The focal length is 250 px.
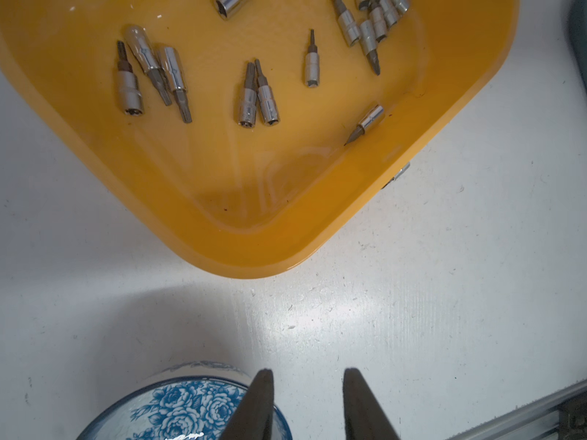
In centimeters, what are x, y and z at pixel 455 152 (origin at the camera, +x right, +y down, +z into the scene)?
(15.2, -5.9, 23.9)

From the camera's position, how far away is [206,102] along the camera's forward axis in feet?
0.55

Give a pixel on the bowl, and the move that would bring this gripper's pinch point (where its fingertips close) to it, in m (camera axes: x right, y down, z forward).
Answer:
[190,408], offset (-0.065, 0.060, 0.060)

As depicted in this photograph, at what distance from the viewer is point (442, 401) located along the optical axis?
25.4 cm

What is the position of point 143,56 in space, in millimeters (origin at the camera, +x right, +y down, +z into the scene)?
(-90, -92, 148)

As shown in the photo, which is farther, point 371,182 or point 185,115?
point 185,115

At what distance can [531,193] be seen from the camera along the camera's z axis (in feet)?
0.90

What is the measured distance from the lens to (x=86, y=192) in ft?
0.50

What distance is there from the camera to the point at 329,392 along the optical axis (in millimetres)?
212

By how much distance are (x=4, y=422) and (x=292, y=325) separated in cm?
19.2

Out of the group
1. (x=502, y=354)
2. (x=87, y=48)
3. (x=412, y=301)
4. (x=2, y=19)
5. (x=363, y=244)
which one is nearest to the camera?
(x=2, y=19)

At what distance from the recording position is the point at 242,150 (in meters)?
0.18

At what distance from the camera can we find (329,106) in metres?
0.20

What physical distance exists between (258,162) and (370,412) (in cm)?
15.1

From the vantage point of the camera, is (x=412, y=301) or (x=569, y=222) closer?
(x=412, y=301)

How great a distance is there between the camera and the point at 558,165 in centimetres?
28.6

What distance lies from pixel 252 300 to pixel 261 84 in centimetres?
14.6

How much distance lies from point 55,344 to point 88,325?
2.1 centimetres
